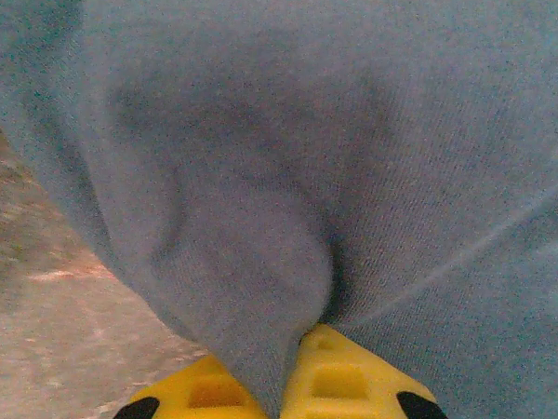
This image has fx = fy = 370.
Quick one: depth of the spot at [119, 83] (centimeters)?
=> It's about 10.9 centimeters away.
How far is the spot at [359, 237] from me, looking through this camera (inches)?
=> Around 4.3 inches.
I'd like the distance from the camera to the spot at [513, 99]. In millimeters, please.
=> 110 millimeters.
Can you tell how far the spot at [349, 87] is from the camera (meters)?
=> I'd say 0.110 meters.
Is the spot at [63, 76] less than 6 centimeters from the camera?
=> no
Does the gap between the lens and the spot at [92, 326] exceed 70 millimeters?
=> yes
